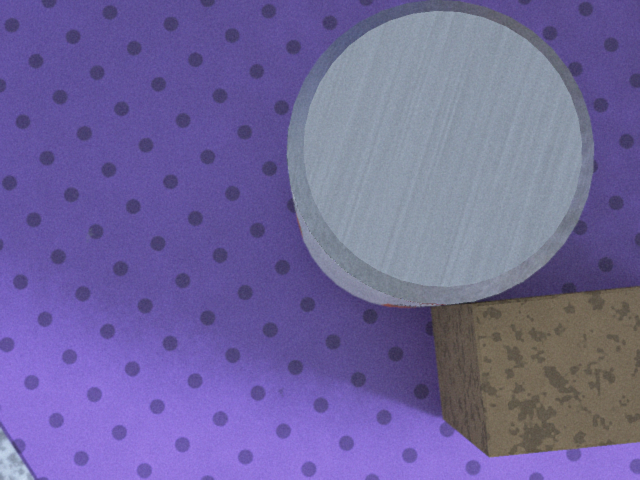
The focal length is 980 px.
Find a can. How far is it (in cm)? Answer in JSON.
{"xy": [437, 155], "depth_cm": 23.3}
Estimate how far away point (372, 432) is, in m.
0.336
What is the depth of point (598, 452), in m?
0.336
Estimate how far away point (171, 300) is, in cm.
34.0
